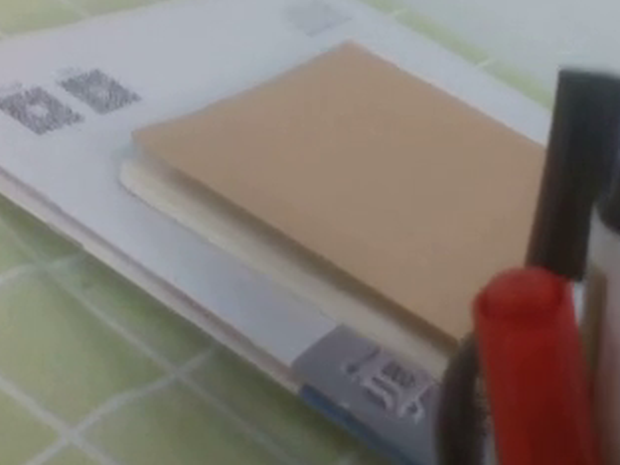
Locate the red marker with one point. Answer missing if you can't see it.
x=537, y=428

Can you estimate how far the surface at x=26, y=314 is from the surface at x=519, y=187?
15.8 centimeters

